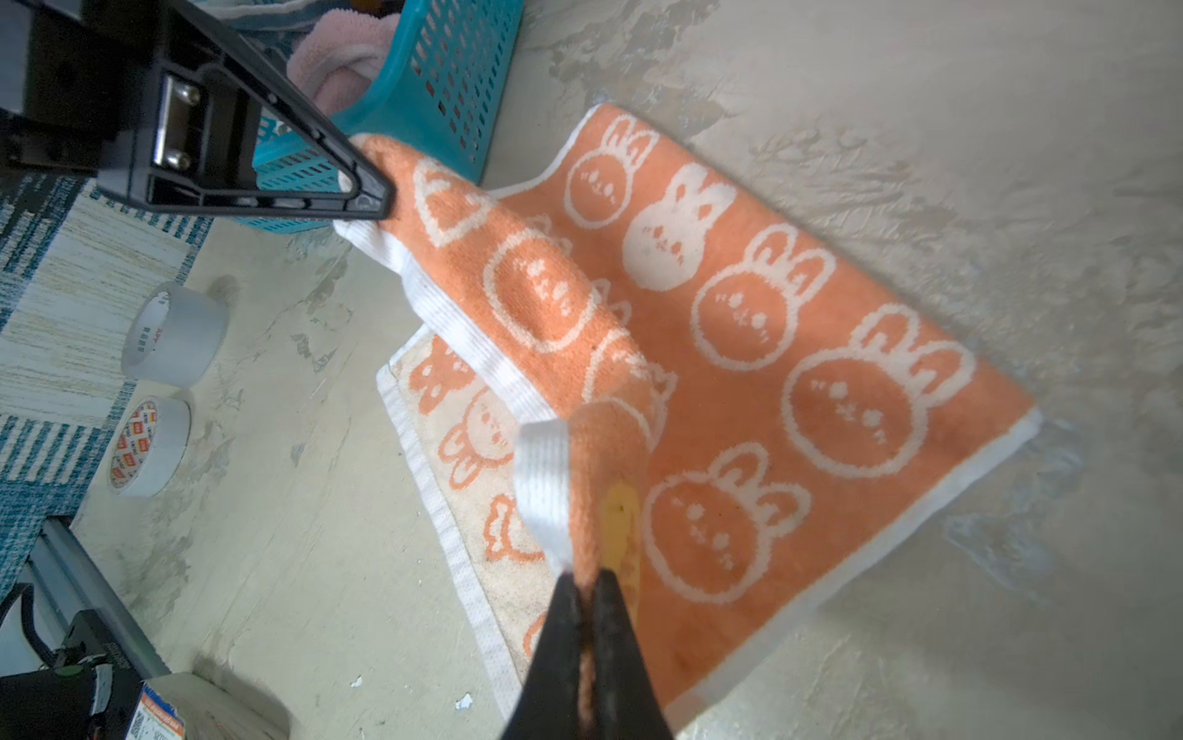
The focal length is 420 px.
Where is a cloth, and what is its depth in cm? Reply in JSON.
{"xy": [749, 414], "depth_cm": 18.3}
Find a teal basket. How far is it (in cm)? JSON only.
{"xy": [433, 98], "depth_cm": 25.5}
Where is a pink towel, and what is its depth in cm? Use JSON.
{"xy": [334, 65], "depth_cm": 22.9}
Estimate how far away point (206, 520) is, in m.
0.360
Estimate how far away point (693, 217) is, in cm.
21.8
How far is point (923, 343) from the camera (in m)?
0.159
